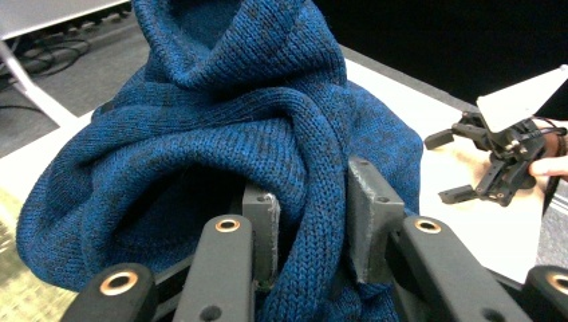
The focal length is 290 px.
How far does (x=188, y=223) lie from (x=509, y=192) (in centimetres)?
38.5

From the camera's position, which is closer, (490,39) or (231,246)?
(231,246)

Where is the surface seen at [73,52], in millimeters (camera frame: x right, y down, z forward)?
(-1221, -626, 1667)

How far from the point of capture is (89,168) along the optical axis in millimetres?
113

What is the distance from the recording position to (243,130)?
0.092m

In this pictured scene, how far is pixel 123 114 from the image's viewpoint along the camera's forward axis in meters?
0.103

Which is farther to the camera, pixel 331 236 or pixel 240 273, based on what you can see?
pixel 331 236

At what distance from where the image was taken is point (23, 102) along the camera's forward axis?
4.575 feet

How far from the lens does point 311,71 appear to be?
9.9 centimetres

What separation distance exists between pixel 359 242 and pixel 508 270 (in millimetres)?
364

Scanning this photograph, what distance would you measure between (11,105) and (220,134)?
1838mm

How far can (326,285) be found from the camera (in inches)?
3.29

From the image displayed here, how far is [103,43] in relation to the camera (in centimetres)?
175.5

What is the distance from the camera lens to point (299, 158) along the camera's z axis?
9.2 cm

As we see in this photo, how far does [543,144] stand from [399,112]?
21.2cm

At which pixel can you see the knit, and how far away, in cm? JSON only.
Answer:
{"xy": [221, 134], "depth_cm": 9.0}

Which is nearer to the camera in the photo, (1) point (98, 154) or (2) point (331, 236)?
(2) point (331, 236)

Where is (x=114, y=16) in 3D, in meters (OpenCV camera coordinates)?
(-1.153, -0.981, 1.960)
